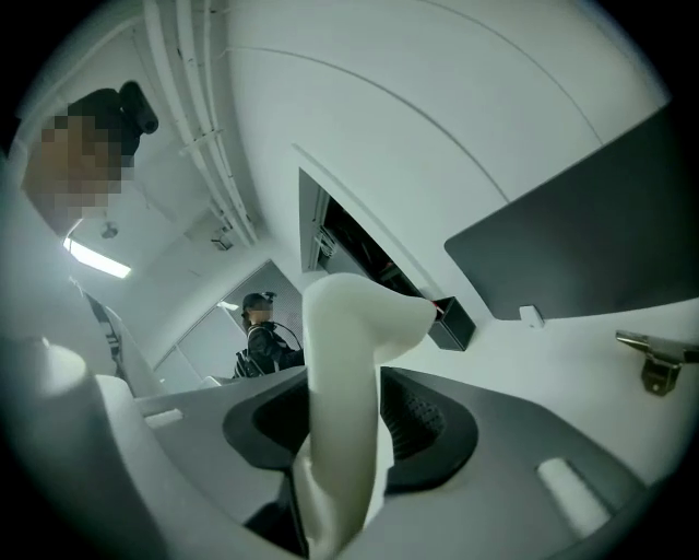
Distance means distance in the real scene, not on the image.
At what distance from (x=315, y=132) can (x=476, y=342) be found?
0.978m

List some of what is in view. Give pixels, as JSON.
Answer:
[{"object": "person", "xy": [259, 333]}]

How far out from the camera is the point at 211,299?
2.286m

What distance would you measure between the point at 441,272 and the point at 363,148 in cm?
58.2

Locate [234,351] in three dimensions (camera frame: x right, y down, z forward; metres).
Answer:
(-1.858, 1.147, 2.221)

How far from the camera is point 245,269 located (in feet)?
8.227

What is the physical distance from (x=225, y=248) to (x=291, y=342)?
197.4 cm

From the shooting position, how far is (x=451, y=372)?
32.0 centimetres

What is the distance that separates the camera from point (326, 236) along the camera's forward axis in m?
1.577

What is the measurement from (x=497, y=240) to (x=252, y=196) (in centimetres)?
267.2

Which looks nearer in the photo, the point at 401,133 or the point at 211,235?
the point at 401,133

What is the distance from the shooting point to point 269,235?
269.1cm

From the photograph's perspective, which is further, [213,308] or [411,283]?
[213,308]

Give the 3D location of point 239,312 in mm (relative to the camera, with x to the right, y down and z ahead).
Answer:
(-1783, 518, 2366)

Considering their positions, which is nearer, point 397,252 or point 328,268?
point 397,252

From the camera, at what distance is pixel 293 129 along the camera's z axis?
659mm

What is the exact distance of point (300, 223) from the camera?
1.376 metres

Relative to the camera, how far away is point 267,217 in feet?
7.000
